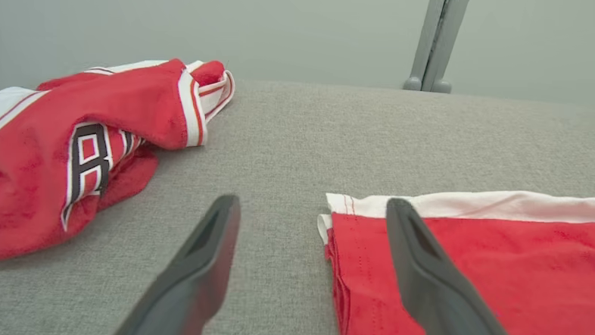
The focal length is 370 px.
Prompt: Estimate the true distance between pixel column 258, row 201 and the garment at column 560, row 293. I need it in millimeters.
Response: 190

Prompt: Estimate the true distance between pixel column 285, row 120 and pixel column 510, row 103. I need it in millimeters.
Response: 291

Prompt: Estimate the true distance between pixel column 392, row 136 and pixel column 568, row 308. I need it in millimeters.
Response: 200

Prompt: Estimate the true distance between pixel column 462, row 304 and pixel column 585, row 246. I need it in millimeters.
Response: 203

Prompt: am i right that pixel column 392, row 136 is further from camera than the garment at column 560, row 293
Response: Yes.

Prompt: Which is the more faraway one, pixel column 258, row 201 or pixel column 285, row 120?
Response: pixel column 285, row 120

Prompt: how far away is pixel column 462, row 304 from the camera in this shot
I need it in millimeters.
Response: 70

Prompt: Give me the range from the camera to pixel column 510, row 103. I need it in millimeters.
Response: 452

